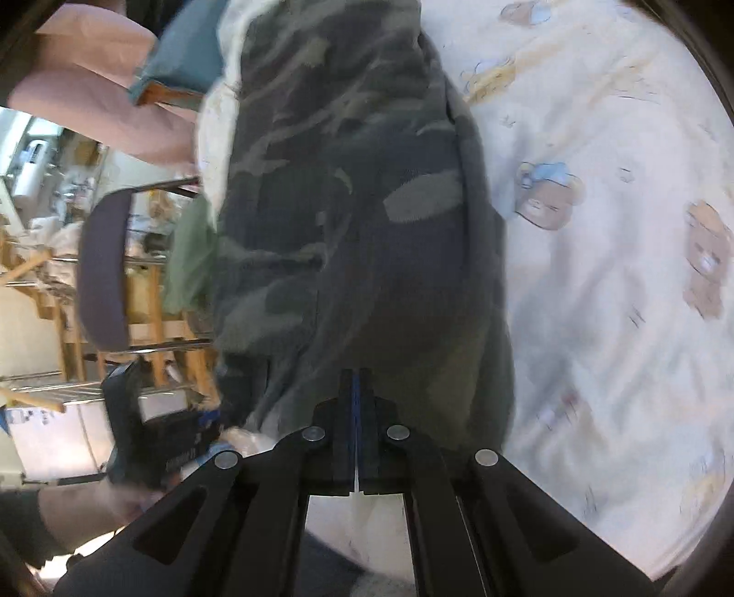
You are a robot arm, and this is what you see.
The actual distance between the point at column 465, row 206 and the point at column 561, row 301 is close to 3 inches.
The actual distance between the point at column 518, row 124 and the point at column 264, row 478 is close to 9 inches.
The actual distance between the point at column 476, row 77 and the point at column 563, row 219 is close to 5 inches.
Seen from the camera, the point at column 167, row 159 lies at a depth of 23 inches.
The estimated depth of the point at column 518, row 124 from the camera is 5 inches.
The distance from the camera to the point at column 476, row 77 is 6 inches.
